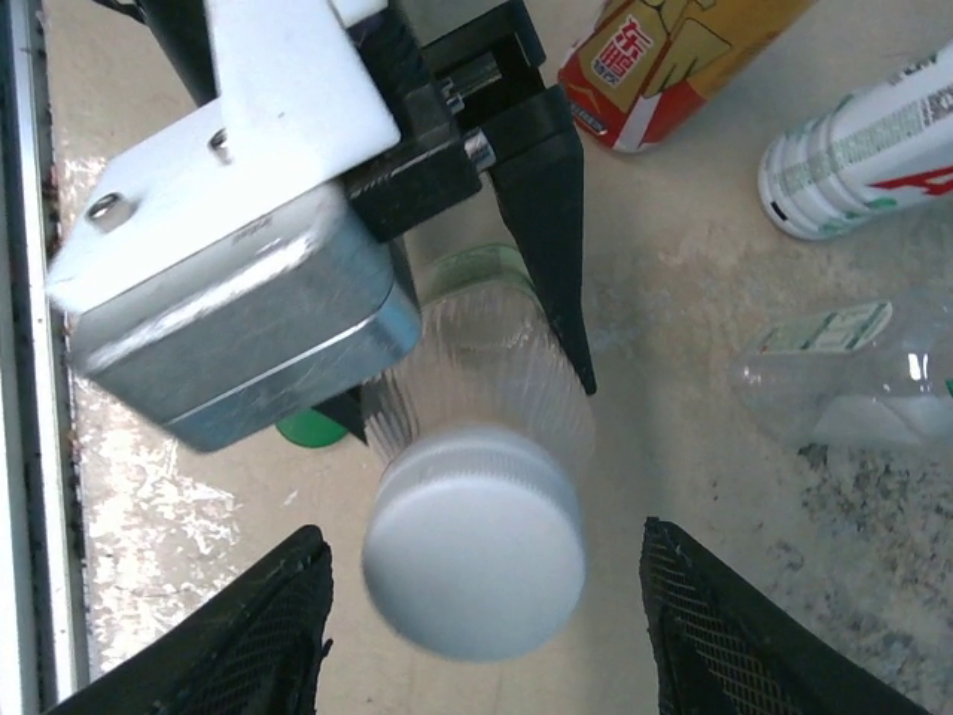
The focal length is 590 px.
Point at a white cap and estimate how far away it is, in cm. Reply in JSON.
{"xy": [474, 550], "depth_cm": 9.7}
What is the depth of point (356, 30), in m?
0.065
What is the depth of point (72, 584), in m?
0.254
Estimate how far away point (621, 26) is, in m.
0.243
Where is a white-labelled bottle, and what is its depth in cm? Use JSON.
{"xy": [874, 157], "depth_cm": 26.1}
